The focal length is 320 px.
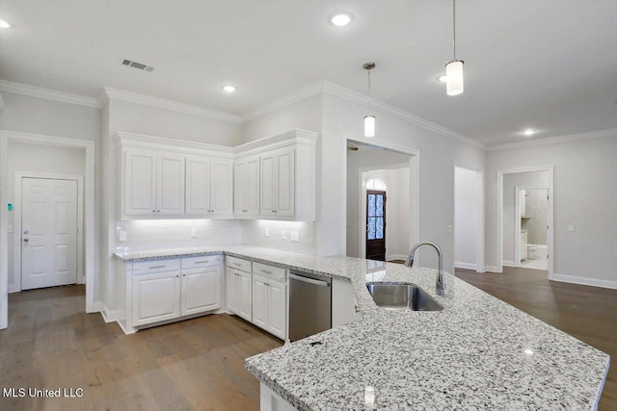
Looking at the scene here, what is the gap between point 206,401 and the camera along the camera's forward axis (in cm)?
241

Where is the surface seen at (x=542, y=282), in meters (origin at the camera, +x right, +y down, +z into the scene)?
(4.75, 1.57, 6.49)

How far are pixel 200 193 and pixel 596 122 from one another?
264 inches

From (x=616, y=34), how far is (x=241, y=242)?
4.91m

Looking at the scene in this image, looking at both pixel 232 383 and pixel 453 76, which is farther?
pixel 232 383

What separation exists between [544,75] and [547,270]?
6153 millimetres

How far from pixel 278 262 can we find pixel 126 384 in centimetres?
165

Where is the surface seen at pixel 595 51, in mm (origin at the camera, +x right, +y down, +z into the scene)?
(2699, -1451, 3004)

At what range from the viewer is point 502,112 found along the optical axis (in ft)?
15.9

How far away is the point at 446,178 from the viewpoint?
19.0 ft

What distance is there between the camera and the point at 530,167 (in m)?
7.00

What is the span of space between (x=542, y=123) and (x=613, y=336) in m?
3.51

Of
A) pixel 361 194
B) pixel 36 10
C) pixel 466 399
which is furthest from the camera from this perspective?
pixel 361 194

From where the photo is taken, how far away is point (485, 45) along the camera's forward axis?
9.50 feet

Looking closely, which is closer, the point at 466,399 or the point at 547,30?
the point at 466,399

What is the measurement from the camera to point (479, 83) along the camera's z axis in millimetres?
3746

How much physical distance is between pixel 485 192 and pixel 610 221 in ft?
7.33

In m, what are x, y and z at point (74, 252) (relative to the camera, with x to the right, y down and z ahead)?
(-4.43, 0.90, 6.05)

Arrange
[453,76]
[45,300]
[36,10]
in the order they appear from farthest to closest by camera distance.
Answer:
[45,300] > [36,10] > [453,76]

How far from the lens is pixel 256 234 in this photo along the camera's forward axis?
4.88 metres

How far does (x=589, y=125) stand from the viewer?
573 cm

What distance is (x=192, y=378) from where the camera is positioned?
2.73 metres

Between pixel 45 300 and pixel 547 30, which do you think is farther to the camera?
pixel 45 300
